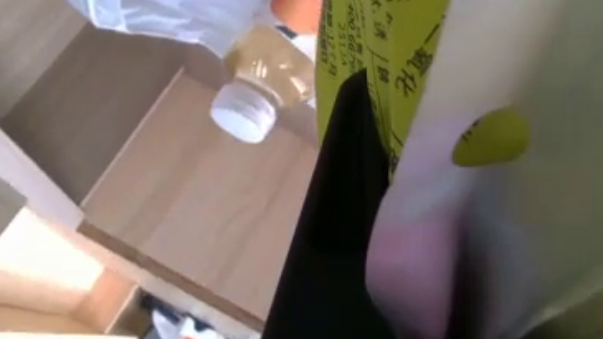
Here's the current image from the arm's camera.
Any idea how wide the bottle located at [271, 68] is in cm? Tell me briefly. For the bottle located at [271, 68], the width is 6.9 cm.
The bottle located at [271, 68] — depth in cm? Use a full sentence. The scene depth at the bottle located at [271, 68] is 34.2 cm.
